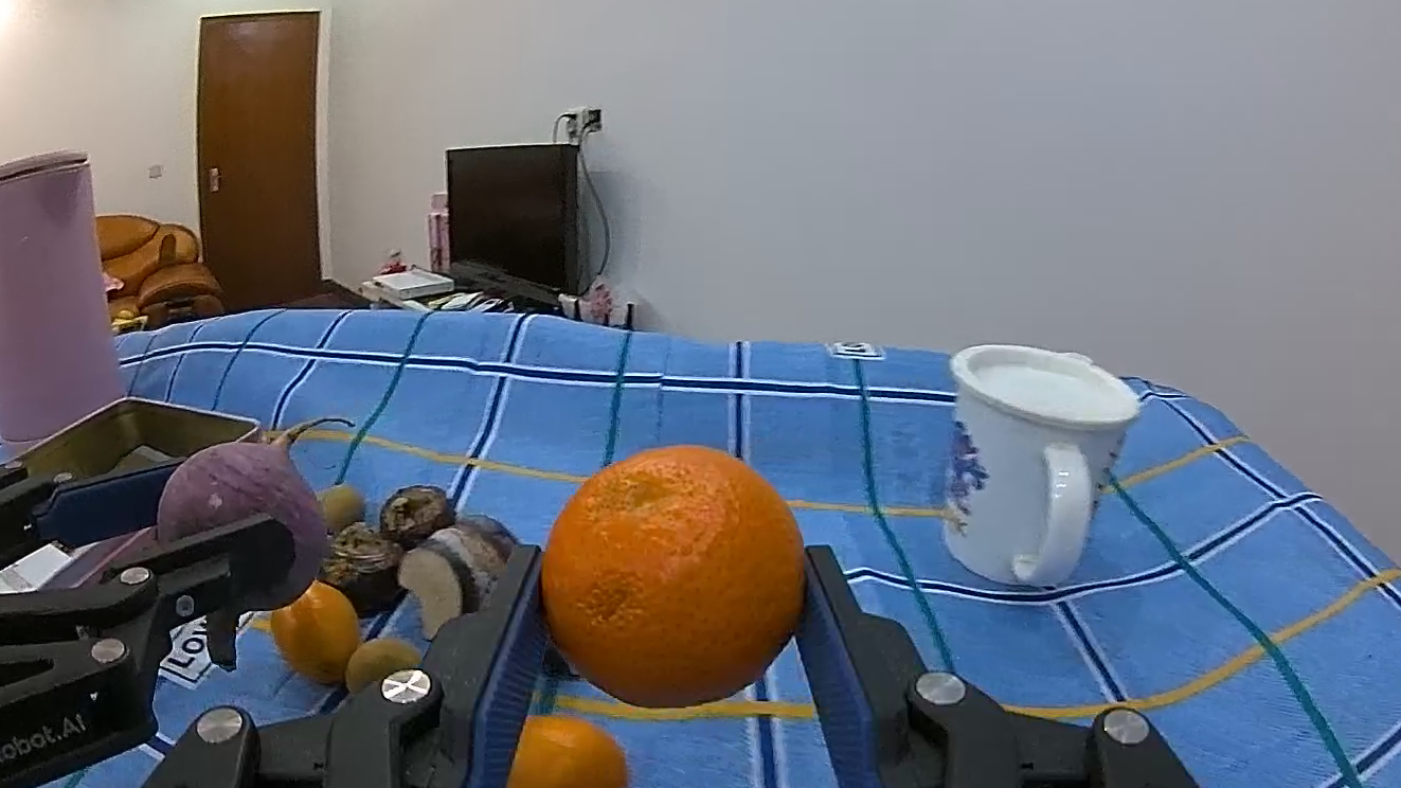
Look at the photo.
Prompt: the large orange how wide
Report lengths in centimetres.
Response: 4.2

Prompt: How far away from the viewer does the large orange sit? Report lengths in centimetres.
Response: 9.4

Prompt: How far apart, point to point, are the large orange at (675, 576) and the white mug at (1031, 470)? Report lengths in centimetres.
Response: 22.3

